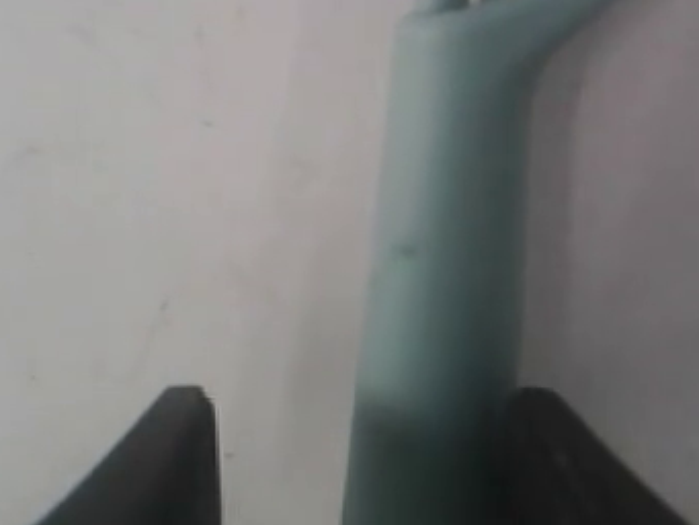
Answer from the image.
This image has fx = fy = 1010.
For this image, determine the depth of the point at column 495, row 228. Answer in a sentence.
Answer:
As far as I can tell, the point at column 495, row 228 is 123 mm from the camera.
Range to the point at column 406, row 177? Answer in a sentence.
Answer:
Seen from the camera, the point at column 406, row 177 lies at a depth of 122 mm.
What distance is the point at column 326, row 240 from the camera at? Answer in a sentence.
Answer:
The scene depth at the point at column 326, row 240 is 139 mm.
Tell me how far into the scene the point at column 425, row 37 sits, measured from the camera. Answer in a sentence.
Answer:
The scene depth at the point at column 425, row 37 is 119 mm.
Judging from the image, how far is the point at column 425, row 37 from the point at column 406, row 177? Reply in plain English.
Answer:
Straight-line distance, the point at column 425, row 37 to the point at column 406, row 177: 17 mm.
Tell me the distance between the camera and the point at column 240, row 195. Answer in a sentence.
Answer:
The range from the camera to the point at column 240, row 195 is 137 mm.
Work out how far the point at column 613, row 335 is from the point at column 326, row 240. Answer in a sentence.
Answer:
Between the point at column 613, row 335 and the point at column 326, row 240, the distance is 42 mm.
What's the length of the vector from the point at column 275, row 62 to the point at column 495, row 228? Answer in a sentence.
Answer:
A straight line from the point at column 275, row 62 to the point at column 495, row 228 would be 36 mm long.
